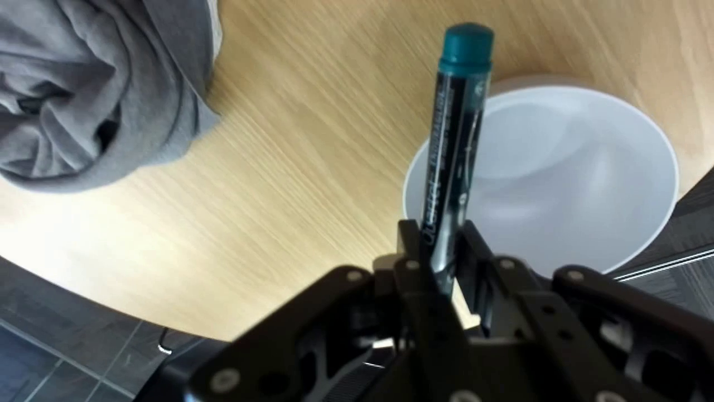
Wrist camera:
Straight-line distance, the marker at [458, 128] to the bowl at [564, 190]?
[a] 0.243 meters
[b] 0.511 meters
[a]
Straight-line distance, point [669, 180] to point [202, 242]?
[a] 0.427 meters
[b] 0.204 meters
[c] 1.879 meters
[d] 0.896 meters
[a]
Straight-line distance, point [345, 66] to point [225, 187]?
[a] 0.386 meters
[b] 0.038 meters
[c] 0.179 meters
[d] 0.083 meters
[c]
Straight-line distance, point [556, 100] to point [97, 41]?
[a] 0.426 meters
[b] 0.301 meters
[b]
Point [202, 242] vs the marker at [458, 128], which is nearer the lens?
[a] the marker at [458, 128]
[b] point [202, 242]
[a]
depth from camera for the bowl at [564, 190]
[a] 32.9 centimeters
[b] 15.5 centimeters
[a]
